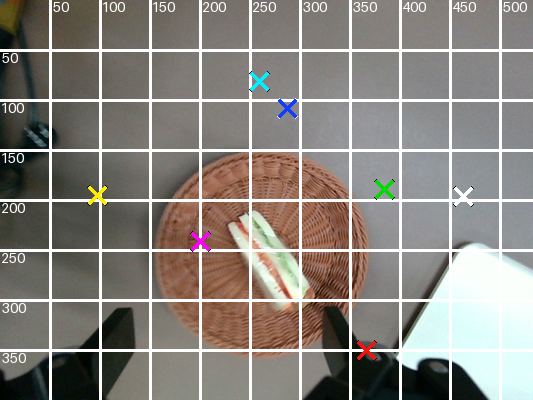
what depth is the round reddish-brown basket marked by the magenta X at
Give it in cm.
47.7

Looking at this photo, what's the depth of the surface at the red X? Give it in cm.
10.7

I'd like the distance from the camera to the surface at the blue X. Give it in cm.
46.6

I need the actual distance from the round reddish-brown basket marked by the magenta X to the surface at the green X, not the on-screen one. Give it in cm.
29.1

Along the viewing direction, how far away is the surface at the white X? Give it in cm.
50.9

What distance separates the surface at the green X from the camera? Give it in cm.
49.7

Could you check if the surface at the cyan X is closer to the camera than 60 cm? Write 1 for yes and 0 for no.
1

